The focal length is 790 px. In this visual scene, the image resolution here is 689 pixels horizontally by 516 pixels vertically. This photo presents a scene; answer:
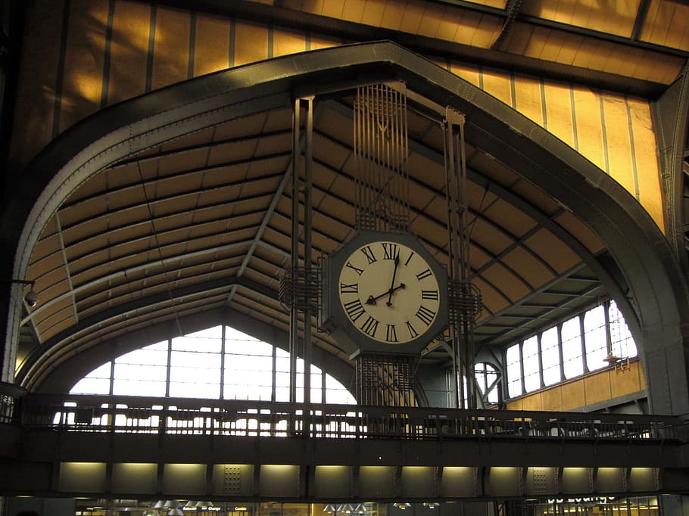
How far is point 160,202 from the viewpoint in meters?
30.8

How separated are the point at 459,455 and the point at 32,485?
8856mm

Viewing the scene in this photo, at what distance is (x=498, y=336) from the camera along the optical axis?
144ft

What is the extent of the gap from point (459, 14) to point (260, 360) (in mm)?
31159

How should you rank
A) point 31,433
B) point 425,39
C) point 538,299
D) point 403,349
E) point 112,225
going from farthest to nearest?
point 538,299
point 112,225
point 425,39
point 403,349
point 31,433

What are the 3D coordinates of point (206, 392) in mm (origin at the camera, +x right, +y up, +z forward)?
(-8287, -8060, 47219)

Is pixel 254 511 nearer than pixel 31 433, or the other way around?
pixel 31 433

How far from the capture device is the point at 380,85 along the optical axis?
71.2 feet

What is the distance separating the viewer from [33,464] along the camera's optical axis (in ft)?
50.6

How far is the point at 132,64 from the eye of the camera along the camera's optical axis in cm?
1933

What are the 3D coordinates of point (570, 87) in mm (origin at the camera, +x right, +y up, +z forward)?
(6813, 5147, 23734)

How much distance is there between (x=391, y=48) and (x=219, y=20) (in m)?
4.66

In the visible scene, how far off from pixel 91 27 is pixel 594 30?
13856mm

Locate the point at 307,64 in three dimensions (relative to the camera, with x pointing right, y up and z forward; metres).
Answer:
(-0.97, 5.12, 20.84)

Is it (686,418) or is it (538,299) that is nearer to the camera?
(686,418)

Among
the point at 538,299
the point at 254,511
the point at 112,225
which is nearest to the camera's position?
the point at 112,225

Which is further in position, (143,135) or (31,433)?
(143,135)

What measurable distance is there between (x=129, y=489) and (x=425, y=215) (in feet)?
63.9

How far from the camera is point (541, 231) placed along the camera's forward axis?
30891 millimetres

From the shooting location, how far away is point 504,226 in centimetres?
3189

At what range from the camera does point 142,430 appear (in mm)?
16203

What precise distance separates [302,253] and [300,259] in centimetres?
225

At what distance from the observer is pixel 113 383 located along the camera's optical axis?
152ft
